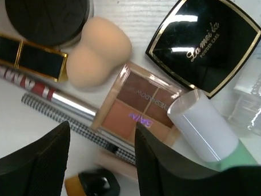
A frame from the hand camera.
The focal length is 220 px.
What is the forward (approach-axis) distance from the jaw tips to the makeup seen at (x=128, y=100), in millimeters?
36 mm.
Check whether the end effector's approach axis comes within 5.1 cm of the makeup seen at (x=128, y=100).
Yes.
